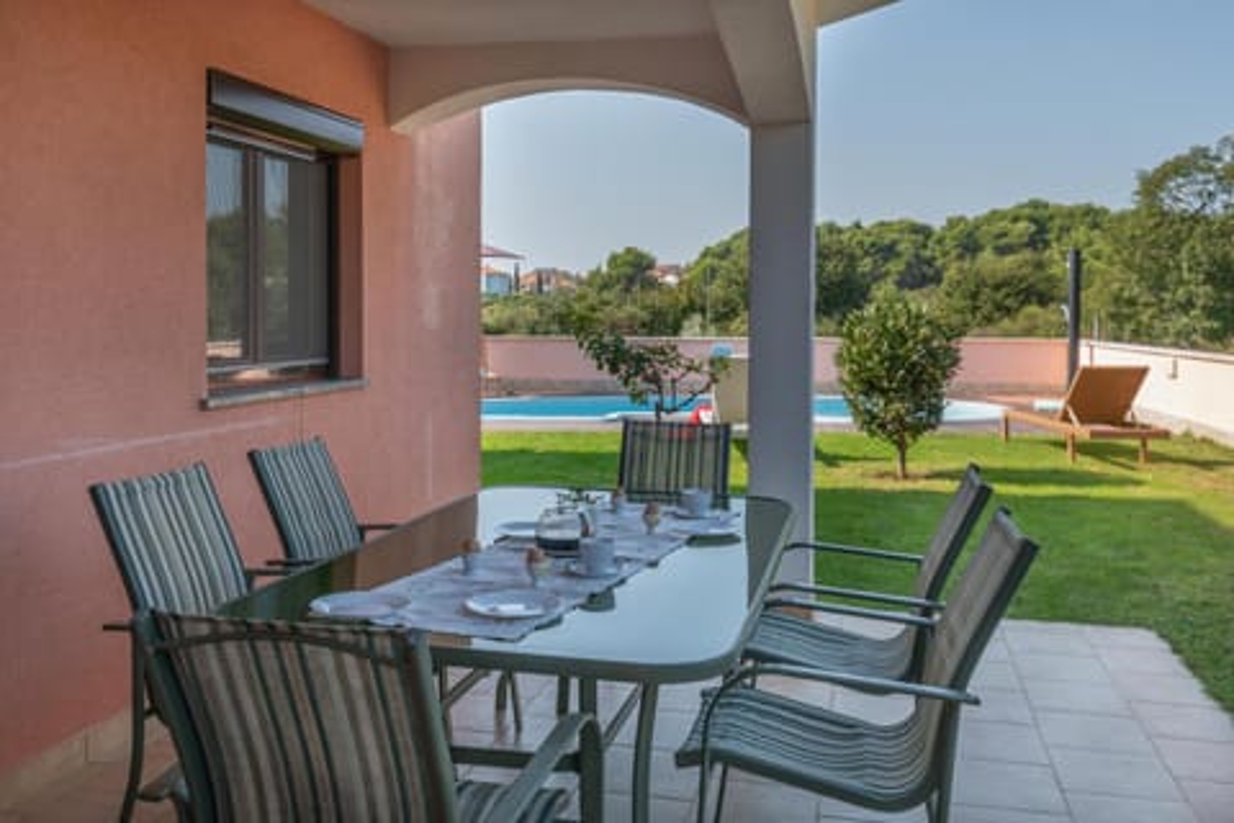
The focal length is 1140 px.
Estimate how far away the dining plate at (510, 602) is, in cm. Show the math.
Edge pixels: (463, 603), (557, 603)
Actual size ~ 19.4 cm
Size in the image = 557 - 463 = 94 px
Distance from the camera = focal length * actual size / size in the image = 1140 * 19.4 / 94 = 235.3 cm
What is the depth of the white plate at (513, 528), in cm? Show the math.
Edge pixels: (495, 529), (536, 529)
Actual size ~ 11.2 cm
Size in the image = 536 - 495 = 41 px
Distance from the camera = focal length * actual size / size in the image = 1140 * 11.2 / 41 = 311.4 cm
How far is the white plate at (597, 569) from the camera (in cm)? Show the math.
Edge pixels: (565, 568), (622, 569)
Actual size ~ 13.2 cm
Size in the image = sqrt((622 - 565)**2 + (569 - 568)**2) = 57 px
Distance from the camera = focal length * actual size / size in the image = 1140 * 13.2 / 57 = 264.0 cm
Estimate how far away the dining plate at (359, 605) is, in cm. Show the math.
Edge pixels: (309, 604), (407, 604)
Actual size ~ 19.9 cm
Size in the image = 407 - 309 = 98 px
Distance from the camera = focal length * actual size / size in the image = 1140 * 19.9 / 98 = 231.5 cm
